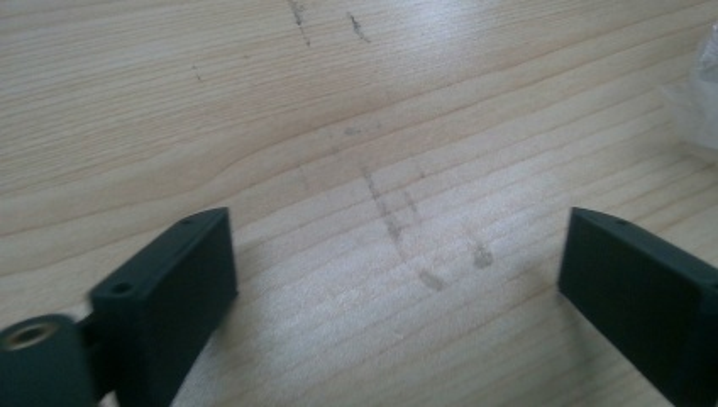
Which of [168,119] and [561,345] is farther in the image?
[168,119]

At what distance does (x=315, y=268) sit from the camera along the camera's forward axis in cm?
10.5

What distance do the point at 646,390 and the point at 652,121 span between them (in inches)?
3.62

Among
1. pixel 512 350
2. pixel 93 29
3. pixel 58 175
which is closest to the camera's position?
pixel 512 350

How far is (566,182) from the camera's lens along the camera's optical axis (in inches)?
4.68

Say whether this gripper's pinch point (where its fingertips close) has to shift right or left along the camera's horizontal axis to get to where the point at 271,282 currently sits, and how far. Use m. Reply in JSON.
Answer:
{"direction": "left", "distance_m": 0.034}

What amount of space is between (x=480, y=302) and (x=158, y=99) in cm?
12.7

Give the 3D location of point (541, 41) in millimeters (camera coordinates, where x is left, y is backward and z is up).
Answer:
(-73, -147, 65)

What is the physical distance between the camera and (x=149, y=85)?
0.133 metres

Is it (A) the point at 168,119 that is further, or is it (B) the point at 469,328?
(A) the point at 168,119

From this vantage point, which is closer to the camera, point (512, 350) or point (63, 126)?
point (512, 350)

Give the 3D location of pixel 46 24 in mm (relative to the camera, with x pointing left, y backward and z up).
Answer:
(125, -146, 71)

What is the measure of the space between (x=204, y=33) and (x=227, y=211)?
97 mm

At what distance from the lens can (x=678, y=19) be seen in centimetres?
15.4

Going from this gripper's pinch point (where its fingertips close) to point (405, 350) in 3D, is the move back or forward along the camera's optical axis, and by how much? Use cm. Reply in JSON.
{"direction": "back", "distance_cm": 1.8}

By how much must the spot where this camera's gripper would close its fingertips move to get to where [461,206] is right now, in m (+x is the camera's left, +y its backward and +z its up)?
(-0.022, -0.001, 0.007)

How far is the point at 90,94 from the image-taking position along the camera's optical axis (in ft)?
0.429

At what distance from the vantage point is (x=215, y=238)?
0.079 m

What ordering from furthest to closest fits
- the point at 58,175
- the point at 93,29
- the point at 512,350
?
the point at 93,29 → the point at 58,175 → the point at 512,350

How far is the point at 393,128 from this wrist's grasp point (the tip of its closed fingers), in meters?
0.036

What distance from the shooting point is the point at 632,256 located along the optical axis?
0.224 ft

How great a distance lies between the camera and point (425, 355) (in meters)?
0.095

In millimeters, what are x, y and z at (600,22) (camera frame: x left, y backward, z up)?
(-101, -153, 76)

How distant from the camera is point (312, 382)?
9.2cm

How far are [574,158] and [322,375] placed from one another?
10.5cm
